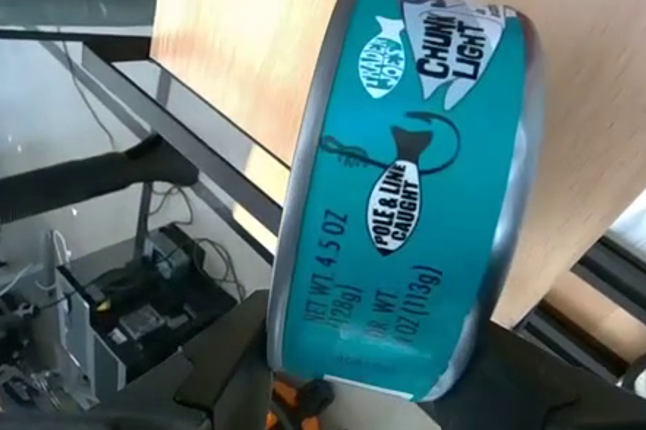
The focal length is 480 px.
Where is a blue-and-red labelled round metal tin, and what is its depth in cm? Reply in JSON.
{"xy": [413, 164], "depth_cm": 7.1}
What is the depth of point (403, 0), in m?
0.078
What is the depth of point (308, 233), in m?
0.075
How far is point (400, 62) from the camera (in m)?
0.073
